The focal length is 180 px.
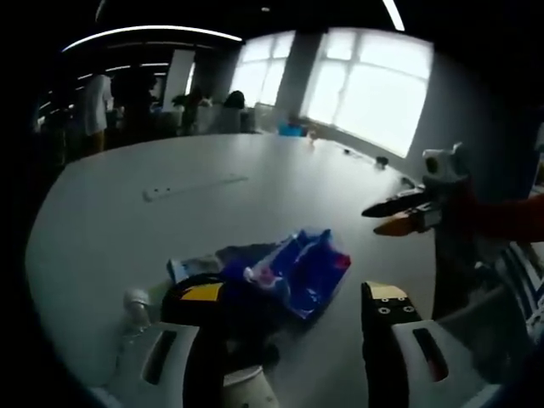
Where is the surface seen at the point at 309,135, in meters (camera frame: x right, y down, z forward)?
(0.165, -0.600, 1.376)

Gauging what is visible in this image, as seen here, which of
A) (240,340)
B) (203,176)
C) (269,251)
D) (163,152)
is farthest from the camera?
(163,152)

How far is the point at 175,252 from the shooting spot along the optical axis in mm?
232

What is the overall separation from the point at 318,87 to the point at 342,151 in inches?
67.24

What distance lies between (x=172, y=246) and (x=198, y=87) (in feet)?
20.787

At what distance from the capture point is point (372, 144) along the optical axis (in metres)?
2.091

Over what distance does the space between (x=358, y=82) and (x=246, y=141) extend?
2113 mm

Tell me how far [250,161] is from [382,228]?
0.548 m

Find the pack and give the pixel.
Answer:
[299,270]

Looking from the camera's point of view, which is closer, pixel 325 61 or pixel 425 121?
pixel 425 121

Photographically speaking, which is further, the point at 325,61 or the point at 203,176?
the point at 325,61

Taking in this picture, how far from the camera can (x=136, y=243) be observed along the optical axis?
213 mm

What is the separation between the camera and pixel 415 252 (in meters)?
0.387

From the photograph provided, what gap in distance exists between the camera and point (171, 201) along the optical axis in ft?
1.078

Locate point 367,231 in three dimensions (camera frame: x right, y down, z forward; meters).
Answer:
(0.196, 0.056, 0.422)

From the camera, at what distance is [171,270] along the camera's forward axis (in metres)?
0.179

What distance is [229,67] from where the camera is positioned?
3332mm

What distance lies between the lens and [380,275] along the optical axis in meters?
0.295
